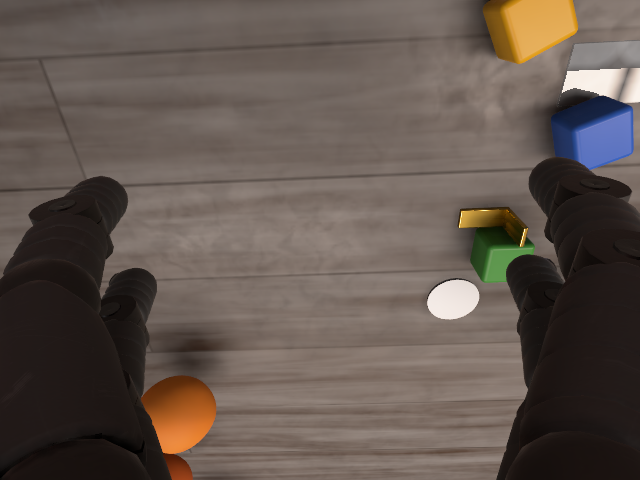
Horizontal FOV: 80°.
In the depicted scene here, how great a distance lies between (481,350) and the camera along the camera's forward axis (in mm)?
596

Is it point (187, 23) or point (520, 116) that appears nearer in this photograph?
point (187, 23)

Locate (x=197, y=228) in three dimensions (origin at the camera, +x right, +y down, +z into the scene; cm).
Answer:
(-15.6, -1.5, 48.6)

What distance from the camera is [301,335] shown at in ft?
1.908

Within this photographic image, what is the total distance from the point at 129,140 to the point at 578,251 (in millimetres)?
455

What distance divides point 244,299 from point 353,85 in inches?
12.61

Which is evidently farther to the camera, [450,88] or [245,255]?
[245,255]

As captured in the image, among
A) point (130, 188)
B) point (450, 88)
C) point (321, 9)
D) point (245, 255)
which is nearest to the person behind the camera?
point (321, 9)

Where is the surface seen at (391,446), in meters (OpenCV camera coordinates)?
(0.137, 0.395, 0.731)

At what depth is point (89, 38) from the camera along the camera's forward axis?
0.376 metres

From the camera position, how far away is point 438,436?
71.3 centimetres

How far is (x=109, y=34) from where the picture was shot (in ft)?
1.227

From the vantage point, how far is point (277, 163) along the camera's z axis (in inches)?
17.36

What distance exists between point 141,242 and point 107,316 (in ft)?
1.354

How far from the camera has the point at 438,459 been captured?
2.470 ft

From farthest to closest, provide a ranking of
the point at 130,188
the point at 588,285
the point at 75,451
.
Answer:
the point at 130,188 → the point at 588,285 → the point at 75,451

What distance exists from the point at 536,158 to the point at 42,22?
0.532 m

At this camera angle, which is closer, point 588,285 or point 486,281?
point 588,285

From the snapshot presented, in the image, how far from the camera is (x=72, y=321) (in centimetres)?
6.3

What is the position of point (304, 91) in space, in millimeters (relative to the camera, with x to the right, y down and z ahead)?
(-16, -155, 400)

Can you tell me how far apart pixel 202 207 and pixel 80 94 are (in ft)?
0.559

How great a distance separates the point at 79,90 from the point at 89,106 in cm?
1.7

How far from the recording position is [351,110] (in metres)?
0.410
